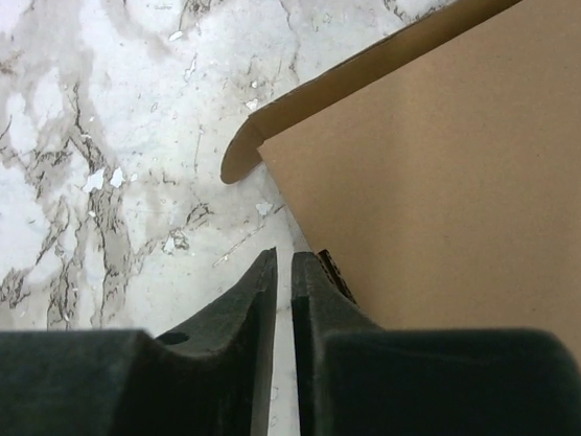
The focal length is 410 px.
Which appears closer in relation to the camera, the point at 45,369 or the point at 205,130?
the point at 45,369

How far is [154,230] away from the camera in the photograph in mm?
185

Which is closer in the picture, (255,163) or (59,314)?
(255,163)

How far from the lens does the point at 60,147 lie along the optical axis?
188 mm

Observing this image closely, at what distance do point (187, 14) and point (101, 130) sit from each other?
6.3 centimetres

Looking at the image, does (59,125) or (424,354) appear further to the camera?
(59,125)

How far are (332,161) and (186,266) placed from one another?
88 mm

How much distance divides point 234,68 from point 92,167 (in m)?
0.078

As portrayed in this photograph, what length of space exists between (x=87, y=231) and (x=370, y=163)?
0.133 metres

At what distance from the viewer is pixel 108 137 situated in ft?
0.604

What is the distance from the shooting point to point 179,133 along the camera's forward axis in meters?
0.179

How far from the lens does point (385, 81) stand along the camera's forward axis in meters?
0.131

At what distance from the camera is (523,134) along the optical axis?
0.420 feet

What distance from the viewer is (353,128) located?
13.3cm

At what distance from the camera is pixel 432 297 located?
13.6cm

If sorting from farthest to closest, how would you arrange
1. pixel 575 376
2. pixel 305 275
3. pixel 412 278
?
pixel 412 278 → pixel 305 275 → pixel 575 376

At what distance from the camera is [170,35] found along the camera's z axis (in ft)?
0.577

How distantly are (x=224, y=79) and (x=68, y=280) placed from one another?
0.383ft

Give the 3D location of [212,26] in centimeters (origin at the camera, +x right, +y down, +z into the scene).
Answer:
(-3.3, -8.1, 17.3)

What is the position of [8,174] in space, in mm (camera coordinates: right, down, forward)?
(-130, -20, 192)

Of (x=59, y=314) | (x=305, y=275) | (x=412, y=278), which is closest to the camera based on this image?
(x=305, y=275)

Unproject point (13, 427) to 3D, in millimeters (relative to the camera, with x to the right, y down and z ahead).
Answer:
(-20, 15, 30)
